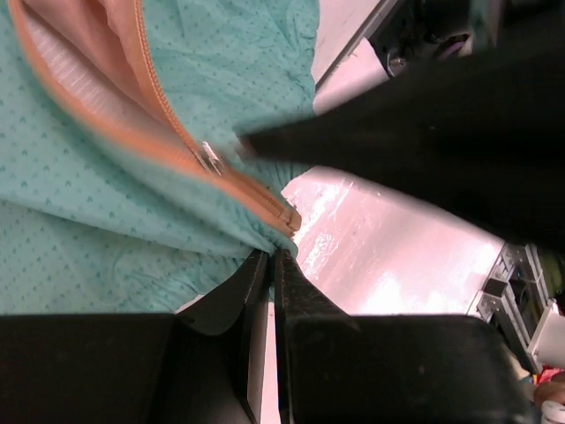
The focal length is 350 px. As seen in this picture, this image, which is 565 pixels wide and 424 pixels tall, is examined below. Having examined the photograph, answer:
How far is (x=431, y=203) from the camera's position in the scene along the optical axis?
0.283ft

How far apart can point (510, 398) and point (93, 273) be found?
0.613 feet

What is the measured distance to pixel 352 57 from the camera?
11.72 inches

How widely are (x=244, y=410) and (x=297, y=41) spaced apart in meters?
0.23

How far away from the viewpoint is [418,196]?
8.8cm

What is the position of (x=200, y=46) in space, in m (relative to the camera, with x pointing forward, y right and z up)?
(0.205, -0.050, 0.102)

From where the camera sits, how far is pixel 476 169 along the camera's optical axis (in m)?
0.08

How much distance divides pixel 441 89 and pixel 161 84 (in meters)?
0.16

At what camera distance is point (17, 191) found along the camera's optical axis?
0.15 m

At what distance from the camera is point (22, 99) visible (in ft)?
0.53

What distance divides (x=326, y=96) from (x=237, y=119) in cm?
11.6

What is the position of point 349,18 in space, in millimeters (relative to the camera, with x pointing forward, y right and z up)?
(286, 54, 166)

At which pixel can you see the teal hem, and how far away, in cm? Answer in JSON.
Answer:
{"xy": [265, 231], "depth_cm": 14.3}

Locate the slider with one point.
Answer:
(210, 157)

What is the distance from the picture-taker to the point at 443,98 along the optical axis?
7.7 cm

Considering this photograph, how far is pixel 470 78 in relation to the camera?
72mm

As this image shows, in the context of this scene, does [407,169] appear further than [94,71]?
No

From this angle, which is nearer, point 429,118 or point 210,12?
point 429,118
